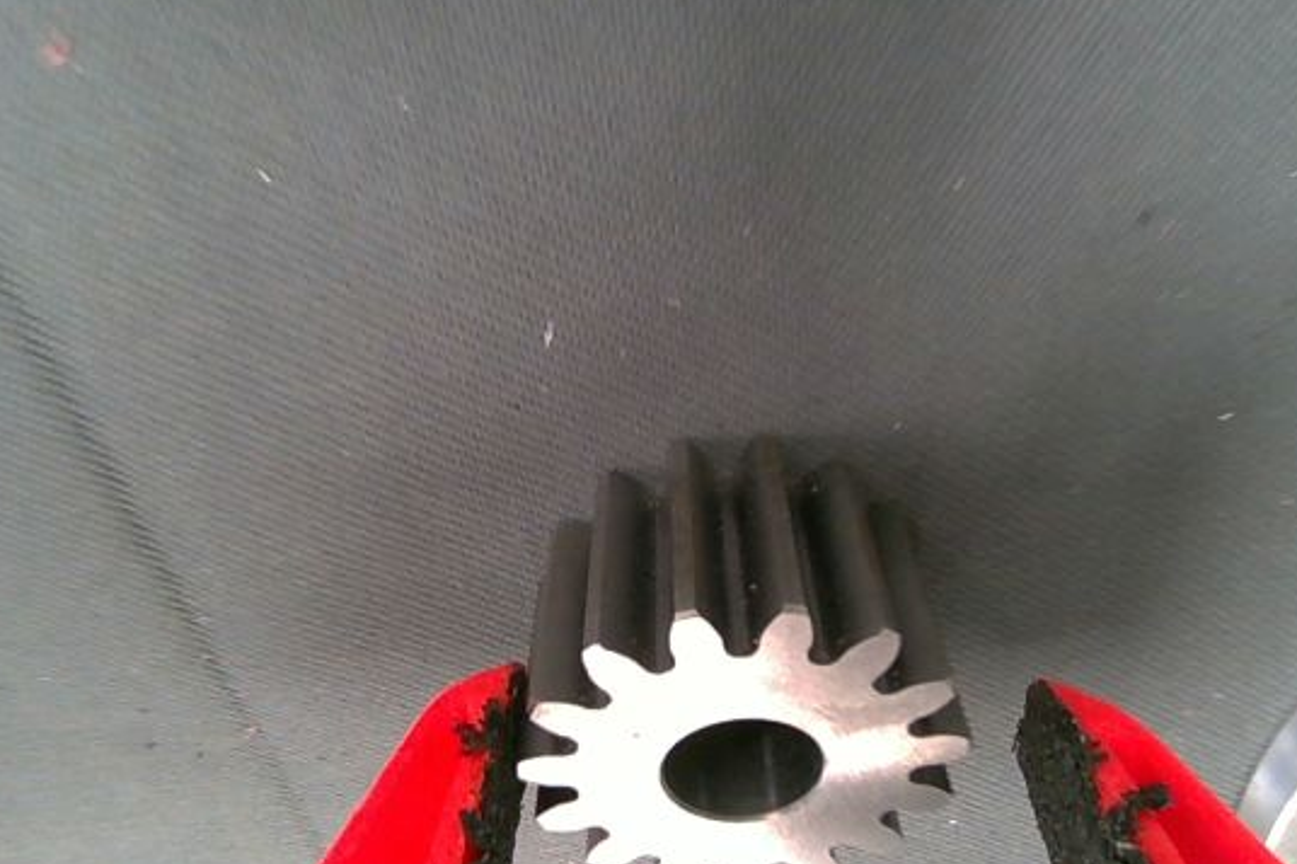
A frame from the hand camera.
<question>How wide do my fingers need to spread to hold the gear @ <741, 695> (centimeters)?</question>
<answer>Just about 3.6 cm.</answer>
